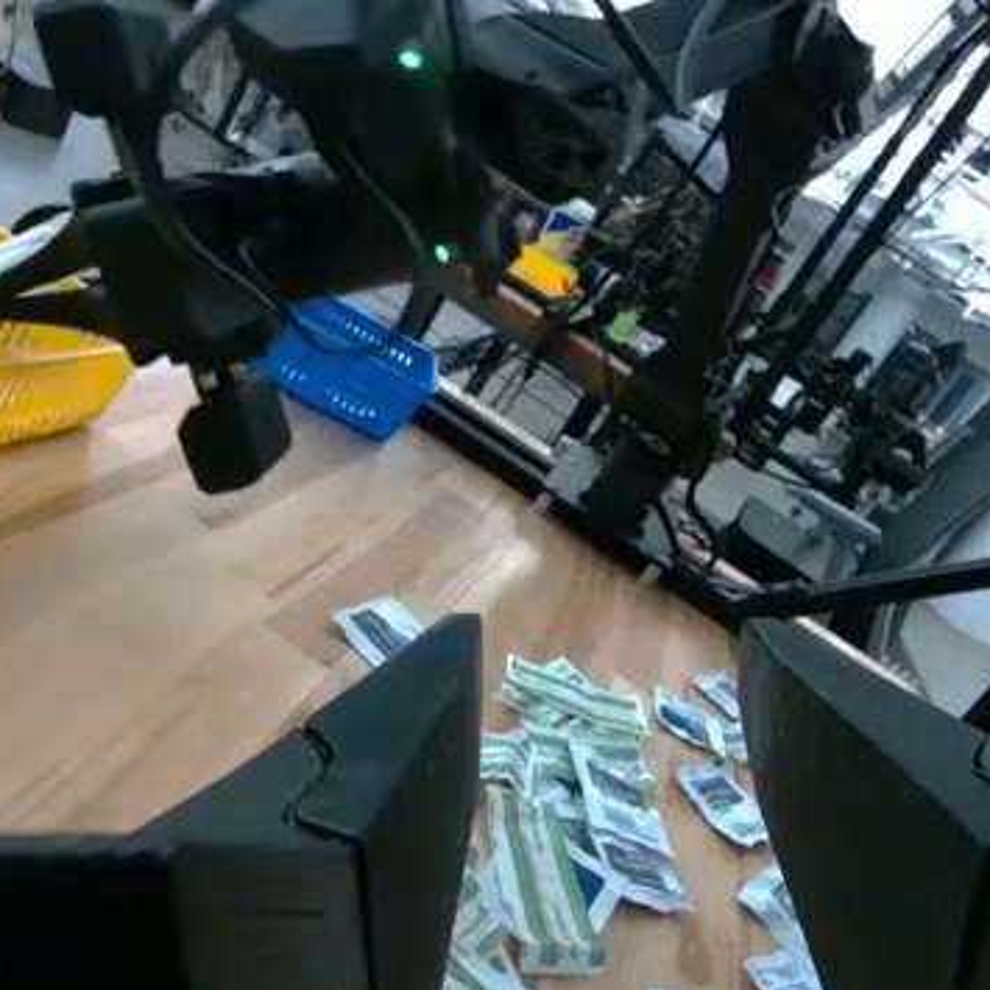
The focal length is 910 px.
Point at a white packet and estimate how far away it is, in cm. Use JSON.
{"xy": [726, 804], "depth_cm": 49.6}
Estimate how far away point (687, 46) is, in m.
0.41
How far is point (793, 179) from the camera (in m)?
0.56
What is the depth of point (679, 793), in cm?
48.2
